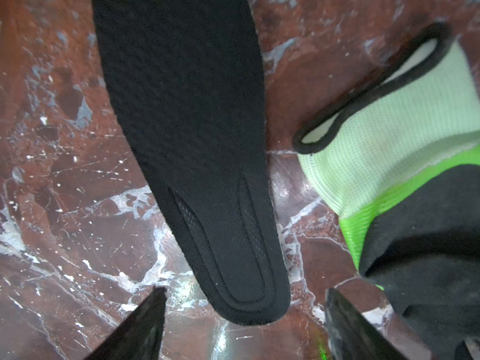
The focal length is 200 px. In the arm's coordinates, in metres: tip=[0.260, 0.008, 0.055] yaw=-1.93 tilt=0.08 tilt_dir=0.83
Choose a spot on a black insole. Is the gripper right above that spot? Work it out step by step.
Black insole: at (192, 155)
Spot straight below the gripper: (248, 240)
Error right in the picture ≈ -0.033 m
Error up in the picture ≈ 0.051 m
Picture right, in the arm's axes = (cos(yaw), sin(yaw)) = (cos(-1.93), sin(-1.93)) = (-0.352, -0.936)
Picture up, in the arm's axes = (-sin(yaw), cos(yaw)) = (0.936, -0.352)
Move = error right * picture right + error up * picture up = -0.033 * (-0.352, -0.936) + 0.051 * (0.936, -0.352) = (0.059, 0.013) m
Goal = tip + move = (0.260, 0.008) + (0.059, 0.013) = (0.319, 0.021) m
Length of the move = sqrt(0.059^2 + 0.013^2) = 0.060 m
Lined up (within 0.02 m)? 0.060 >= 0.02, so no
